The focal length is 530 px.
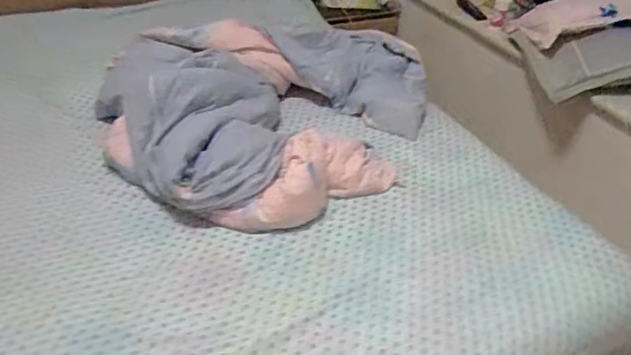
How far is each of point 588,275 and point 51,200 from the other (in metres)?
1.260

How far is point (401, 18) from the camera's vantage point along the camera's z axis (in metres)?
2.606

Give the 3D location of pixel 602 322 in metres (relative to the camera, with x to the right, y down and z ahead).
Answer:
(0.578, 0.293, 1.071)

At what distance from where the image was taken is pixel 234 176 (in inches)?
46.70

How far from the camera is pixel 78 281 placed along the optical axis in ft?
3.462

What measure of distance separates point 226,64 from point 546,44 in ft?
3.792

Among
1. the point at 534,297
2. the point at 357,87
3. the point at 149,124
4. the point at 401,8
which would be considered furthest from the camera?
the point at 401,8

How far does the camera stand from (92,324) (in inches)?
38.14

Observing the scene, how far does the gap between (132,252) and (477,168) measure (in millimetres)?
917

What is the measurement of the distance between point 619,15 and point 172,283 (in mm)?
1774

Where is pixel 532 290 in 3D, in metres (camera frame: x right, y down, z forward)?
(0.456, 0.236, 1.115)

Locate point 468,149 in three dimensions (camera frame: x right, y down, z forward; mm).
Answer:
(443, -81, 1546)

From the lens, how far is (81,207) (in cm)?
125.7

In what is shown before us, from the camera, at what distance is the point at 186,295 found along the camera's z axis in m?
1.037

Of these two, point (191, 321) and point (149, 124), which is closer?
point (191, 321)

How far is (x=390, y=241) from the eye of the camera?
47.01 inches

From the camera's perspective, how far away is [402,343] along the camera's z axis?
38.51 inches

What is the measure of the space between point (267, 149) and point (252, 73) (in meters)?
0.316

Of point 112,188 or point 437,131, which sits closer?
point 112,188

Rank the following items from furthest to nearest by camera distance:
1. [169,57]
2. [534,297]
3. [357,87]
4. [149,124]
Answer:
[357,87] > [169,57] > [149,124] > [534,297]

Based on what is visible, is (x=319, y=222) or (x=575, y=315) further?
(x=319, y=222)

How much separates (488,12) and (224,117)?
5.903 feet

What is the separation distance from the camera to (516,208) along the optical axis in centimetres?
132.6
